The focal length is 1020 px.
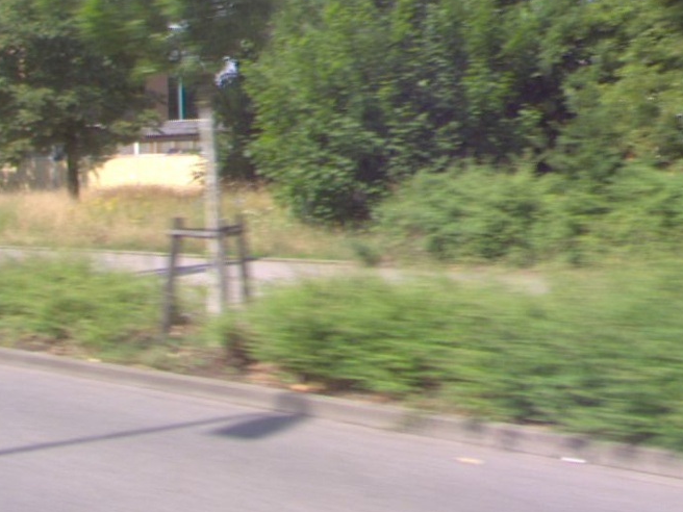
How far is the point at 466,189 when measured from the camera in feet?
48.6

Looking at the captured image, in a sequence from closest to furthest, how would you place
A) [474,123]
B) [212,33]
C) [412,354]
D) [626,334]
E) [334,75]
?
1. [626,334]
2. [412,354]
3. [212,33]
4. [334,75]
5. [474,123]

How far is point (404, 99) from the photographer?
19649mm

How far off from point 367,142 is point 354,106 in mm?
1356

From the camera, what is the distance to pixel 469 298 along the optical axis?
20.9 feet

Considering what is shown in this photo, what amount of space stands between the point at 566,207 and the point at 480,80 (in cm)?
772

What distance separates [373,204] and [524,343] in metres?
13.2

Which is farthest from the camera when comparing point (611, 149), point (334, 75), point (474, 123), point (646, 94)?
point (646, 94)

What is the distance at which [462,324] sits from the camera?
6.71m

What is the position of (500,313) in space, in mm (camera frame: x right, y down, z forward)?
(967, 337, 6135)

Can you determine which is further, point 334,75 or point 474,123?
point 474,123

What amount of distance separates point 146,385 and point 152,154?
35.8m

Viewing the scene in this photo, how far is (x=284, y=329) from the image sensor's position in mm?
7503

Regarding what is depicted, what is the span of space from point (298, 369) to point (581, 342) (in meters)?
2.45

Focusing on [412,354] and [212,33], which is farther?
[212,33]

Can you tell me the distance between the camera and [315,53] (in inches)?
797

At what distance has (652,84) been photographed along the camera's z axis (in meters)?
22.3

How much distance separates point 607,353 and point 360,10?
1539cm

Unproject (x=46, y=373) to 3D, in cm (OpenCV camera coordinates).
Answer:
(-241, 92, 891)

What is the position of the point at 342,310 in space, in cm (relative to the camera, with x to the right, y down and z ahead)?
(2, 36, 721)

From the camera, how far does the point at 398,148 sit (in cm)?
1934

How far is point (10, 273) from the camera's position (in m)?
11.0

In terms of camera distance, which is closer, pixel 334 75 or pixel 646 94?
pixel 334 75
